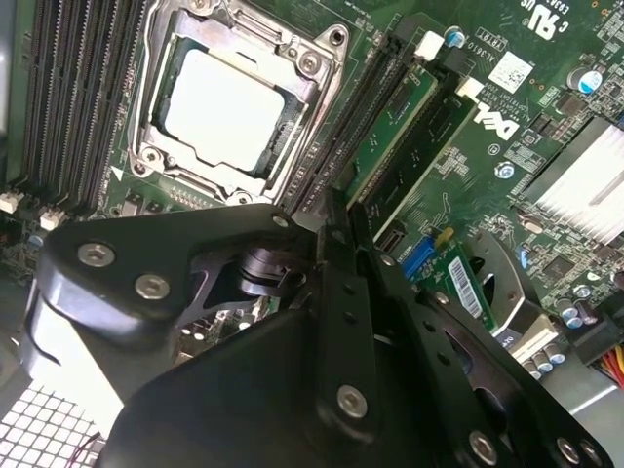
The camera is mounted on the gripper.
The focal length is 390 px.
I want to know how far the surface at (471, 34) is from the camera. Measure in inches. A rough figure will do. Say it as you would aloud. six inches
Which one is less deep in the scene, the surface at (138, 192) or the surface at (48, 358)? the surface at (48, 358)
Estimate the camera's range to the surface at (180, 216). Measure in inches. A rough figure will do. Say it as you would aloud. four inches
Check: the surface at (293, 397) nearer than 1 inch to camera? no
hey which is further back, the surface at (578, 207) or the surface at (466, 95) the surface at (578, 207)
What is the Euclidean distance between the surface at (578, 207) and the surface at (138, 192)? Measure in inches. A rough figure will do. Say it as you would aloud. eight inches
